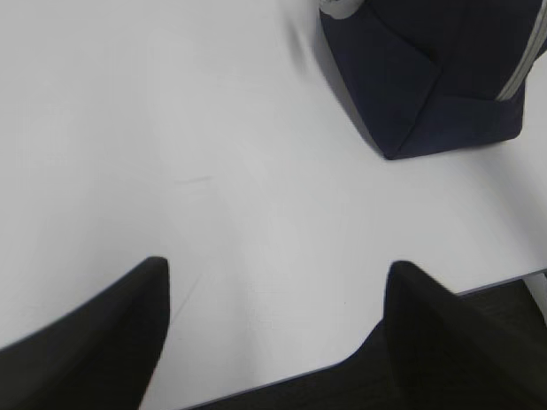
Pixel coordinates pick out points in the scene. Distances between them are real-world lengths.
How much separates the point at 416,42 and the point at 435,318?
27.4cm

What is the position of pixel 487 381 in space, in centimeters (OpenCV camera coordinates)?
(3.4, 2.8, 7.2)

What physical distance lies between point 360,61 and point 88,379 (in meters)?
0.35

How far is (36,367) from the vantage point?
66mm

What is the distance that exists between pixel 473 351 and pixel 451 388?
1.3cm

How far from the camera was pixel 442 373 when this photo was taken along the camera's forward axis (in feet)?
0.30

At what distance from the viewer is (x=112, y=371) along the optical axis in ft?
0.28

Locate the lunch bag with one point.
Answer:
(433, 79)

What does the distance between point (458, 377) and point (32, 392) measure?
0.231 feet

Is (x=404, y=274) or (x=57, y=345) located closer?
(x=57, y=345)

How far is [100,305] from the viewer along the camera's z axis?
89mm

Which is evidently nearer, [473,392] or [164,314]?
[473,392]

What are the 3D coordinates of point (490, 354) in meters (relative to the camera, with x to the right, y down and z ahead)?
(0.036, 0.025, 0.075)

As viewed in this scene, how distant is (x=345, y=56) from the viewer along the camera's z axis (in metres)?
0.39

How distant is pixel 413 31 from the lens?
31.3cm

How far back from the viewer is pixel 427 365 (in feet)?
0.32

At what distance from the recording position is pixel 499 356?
7.4 cm

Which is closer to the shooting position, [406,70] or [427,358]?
[427,358]
